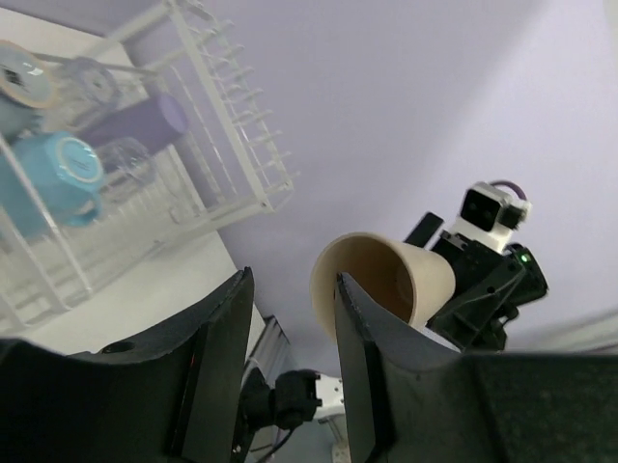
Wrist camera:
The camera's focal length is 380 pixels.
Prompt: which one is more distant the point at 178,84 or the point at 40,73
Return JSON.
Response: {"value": "point at 178,84"}

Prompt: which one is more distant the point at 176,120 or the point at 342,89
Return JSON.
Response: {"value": "point at 342,89"}

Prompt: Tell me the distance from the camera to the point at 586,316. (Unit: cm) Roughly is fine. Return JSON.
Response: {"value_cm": 86}

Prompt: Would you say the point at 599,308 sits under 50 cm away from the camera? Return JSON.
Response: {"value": false}

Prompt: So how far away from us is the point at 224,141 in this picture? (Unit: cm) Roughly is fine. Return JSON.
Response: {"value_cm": 85}

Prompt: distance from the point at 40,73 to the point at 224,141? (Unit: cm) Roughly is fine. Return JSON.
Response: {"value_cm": 49}

